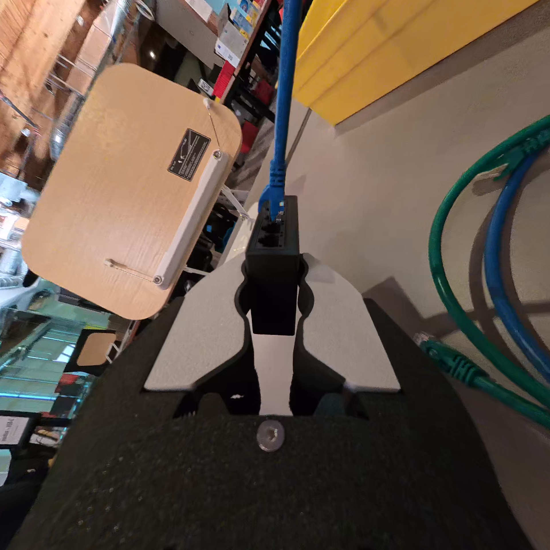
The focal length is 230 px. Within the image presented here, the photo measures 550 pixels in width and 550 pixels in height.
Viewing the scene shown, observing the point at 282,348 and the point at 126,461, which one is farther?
the point at 282,348

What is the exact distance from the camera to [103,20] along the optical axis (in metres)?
3.94

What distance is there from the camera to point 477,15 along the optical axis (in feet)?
0.60

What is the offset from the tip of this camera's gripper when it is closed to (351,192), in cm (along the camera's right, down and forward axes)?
(8.8, -8.3, 11.9)

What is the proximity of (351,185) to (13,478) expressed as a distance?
1.57 metres

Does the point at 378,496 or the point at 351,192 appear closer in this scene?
the point at 378,496

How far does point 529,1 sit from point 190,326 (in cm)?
31.8

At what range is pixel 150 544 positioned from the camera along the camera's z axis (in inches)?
1.43

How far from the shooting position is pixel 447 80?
20.9cm

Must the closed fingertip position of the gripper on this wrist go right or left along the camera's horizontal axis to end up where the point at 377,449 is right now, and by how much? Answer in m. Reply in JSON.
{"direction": "right", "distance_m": 0.022}

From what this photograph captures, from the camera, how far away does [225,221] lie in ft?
6.84

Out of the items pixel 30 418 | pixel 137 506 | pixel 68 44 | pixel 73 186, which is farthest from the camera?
pixel 68 44

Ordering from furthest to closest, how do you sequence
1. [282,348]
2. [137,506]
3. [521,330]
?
[282,348] → [521,330] → [137,506]

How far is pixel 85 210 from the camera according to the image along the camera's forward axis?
13.42 inches

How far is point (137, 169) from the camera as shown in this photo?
0.34 meters

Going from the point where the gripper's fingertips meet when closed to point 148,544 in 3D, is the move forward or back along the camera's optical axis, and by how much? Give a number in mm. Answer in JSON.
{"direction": "back", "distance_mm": 106}

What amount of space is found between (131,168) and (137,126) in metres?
0.06

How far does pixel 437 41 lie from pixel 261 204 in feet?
0.80

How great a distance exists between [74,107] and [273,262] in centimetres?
594.9

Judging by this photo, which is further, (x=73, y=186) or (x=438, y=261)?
(x=73, y=186)

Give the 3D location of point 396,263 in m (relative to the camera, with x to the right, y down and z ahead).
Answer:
(0.096, -0.009, 0.182)

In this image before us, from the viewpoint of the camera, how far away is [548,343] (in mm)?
104

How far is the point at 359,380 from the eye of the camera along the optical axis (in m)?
0.06

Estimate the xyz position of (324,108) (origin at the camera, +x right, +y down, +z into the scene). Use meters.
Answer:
(0.070, -0.235, 0.327)

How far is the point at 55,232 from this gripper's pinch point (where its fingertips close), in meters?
0.38

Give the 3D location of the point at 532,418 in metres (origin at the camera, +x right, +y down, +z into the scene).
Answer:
(0.105, 0.058, 0.094)

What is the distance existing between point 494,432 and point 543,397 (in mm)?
29
